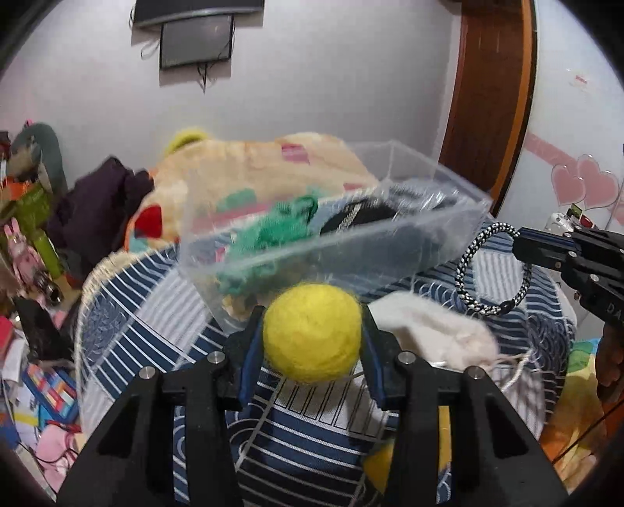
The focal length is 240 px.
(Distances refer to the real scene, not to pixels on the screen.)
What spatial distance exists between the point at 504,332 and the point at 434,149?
2386mm

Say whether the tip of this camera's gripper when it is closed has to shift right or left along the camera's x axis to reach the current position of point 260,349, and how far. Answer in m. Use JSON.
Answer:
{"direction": "left", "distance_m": 0.022}

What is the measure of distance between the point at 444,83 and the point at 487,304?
2366mm

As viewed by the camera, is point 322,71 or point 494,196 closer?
point 494,196

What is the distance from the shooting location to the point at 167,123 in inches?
40.63

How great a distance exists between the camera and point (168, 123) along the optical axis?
1035 millimetres

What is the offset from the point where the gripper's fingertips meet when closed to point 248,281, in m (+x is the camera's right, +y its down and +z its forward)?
(-0.036, -0.019, 0.001)

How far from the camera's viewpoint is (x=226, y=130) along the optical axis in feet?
4.03

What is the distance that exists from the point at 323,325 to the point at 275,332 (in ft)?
0.07

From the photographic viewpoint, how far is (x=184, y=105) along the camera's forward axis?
101.7 centimetres

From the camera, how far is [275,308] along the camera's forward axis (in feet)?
0.33

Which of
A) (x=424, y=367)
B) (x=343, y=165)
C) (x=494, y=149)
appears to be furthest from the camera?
(x=494, y=149)

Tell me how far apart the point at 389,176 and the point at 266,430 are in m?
0.32

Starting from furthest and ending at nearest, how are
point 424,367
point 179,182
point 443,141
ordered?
point 443,141, point 179,182, point 424,367

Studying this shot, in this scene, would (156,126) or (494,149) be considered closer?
(156,126)

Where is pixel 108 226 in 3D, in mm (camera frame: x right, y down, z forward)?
(-465, -59, 397)

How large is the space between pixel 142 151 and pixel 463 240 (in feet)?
5.03

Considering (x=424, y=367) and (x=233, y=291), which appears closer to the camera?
(x=424, y=367)

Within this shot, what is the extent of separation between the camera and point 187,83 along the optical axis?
0.94m

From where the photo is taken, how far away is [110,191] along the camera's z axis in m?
0.40

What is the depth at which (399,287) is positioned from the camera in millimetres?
199

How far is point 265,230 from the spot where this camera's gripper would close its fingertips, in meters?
0.06

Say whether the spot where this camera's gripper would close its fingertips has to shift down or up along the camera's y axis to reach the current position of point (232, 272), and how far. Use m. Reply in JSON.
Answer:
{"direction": "up", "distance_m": 0.024}

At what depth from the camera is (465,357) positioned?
0.10 metres

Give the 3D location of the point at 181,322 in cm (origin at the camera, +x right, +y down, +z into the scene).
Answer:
(-10.6, 5.7, 16.9)

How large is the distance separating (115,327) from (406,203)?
298mm

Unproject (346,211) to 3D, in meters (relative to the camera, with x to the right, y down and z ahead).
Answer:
(0.034, -0.041, 0.237)
